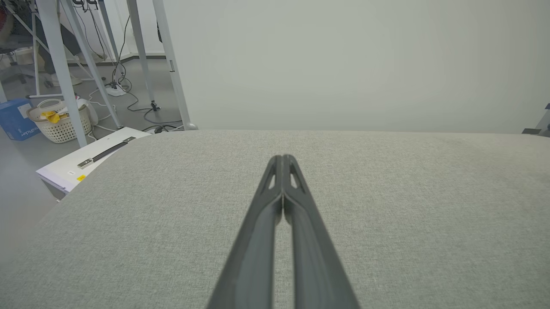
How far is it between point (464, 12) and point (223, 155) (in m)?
0.595

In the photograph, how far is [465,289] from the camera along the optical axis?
0.605 ft

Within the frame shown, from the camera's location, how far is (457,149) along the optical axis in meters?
0.375

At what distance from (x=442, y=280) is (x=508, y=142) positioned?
0.409 m

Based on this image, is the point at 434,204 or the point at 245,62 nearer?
the point at 434,204

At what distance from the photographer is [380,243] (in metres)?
0.225

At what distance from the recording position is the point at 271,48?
0.495 meters

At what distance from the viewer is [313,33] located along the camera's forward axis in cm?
47.3

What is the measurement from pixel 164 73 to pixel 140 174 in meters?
2.040

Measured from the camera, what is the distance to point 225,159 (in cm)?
35.0

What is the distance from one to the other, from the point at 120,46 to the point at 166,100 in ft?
4.035

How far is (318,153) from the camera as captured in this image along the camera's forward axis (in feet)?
1.188

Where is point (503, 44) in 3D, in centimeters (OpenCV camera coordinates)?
(54.0, -24.5, 46.2)

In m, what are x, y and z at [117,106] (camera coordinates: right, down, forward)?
(-1.085, -0.286, 1.411)

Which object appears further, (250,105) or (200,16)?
(250,105)

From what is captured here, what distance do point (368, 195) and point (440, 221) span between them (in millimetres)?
86

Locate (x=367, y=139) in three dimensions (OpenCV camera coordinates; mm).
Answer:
(180, -16, 407)

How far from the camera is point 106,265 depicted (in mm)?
208

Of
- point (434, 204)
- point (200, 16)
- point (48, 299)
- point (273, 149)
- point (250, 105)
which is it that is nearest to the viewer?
point (48, 299)

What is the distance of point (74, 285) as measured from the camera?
0.626 ft

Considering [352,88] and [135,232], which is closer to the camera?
[135,232]

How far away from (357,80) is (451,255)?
42.5cm

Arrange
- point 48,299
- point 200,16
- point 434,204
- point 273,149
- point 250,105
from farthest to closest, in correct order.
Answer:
1. point 250,105
2. point 200,16
3. point 273,149
4. point 434,204
5. point 48,299
